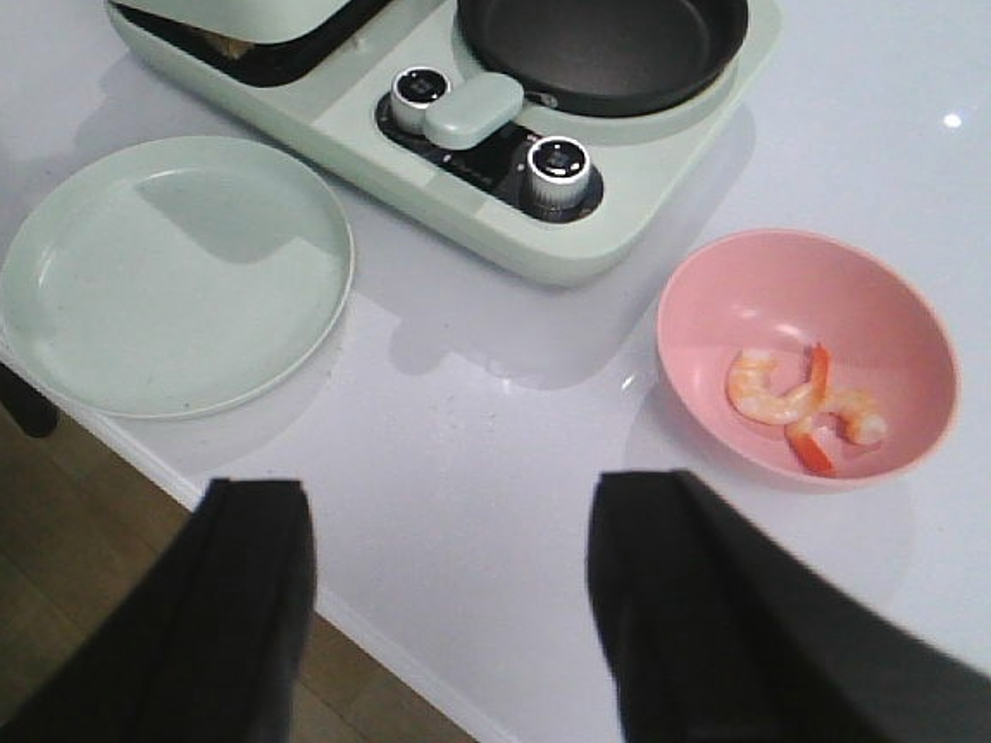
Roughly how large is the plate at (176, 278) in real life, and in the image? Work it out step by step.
Actual size: about 18.3 cm
Edge pixels: (0, 277), (350, 277)
Size in the image = 350 - 0 = 350 px
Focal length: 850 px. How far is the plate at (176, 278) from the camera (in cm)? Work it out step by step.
Depth = focal length * actual size / size in the image = 850 * 18.3 / 350 = 44.4 cm
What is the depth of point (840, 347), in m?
0.430
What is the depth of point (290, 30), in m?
0.424
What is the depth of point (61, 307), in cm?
45.6
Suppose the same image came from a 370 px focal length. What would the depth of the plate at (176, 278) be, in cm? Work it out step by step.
Depth = focal length * actual size / size in the image = 370 * 18.3 / 350 = 19.3 cm
